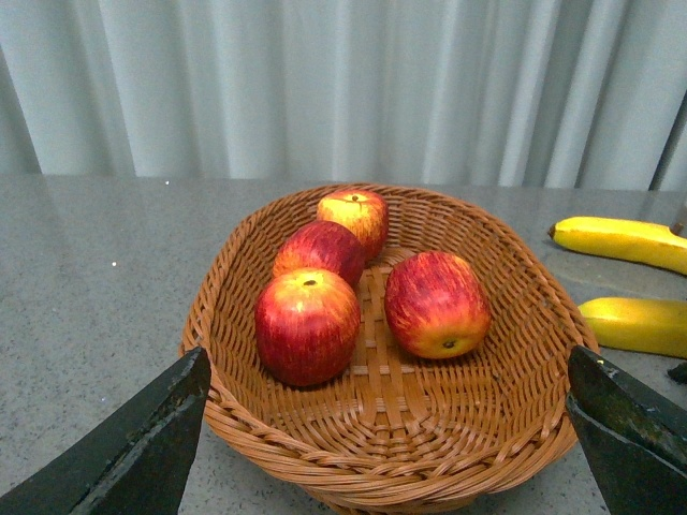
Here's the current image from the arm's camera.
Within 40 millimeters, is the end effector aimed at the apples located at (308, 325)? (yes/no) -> no
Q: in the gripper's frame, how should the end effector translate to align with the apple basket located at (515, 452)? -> right: 62 millimeters / down: 84 millimeters
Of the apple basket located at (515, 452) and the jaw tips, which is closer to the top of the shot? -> the jaw tips
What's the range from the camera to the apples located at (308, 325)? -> 250 millimeters
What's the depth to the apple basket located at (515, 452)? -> 174 millimeters
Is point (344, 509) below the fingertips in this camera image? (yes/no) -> yes
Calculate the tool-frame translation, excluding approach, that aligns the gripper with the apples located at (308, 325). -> left: 29 millimeters / down: 87 millimeters
